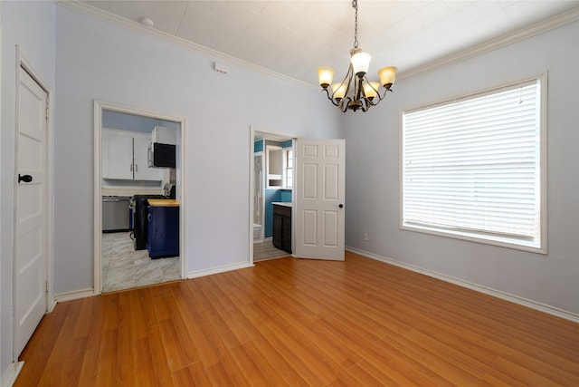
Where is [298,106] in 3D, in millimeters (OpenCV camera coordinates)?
(151, -1526, 4172)

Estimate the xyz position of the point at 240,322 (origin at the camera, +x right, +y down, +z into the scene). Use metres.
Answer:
(-0.45, 1.18, 2.17)

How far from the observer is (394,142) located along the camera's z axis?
151 inches

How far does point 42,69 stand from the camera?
2.09m

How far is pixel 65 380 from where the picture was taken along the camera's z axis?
149 cm

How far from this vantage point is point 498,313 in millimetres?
2414

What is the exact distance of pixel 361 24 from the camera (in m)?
2.61

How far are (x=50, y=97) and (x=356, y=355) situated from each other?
3554 mm

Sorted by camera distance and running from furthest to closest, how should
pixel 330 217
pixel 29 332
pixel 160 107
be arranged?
pixel 330 217 → pixel 160 107 → pixel 29 332

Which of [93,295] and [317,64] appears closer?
[93,295]

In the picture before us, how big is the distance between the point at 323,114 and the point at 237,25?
88.6 inches

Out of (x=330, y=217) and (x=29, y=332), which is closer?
(x=29, y=332)

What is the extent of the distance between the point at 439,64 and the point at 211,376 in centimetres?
429

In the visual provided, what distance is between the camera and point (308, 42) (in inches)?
116

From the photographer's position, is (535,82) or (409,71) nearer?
(535,82)

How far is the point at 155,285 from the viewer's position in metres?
2.90

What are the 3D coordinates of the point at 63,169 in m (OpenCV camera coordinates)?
(-2.33, -0.25, 2.46)

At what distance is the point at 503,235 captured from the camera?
2799 millimetres

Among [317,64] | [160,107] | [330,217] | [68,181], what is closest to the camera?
[68,181]

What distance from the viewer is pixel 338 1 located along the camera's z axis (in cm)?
226

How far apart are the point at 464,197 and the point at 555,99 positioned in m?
1.30

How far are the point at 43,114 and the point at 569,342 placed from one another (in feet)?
16.4

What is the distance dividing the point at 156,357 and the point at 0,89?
1946mm
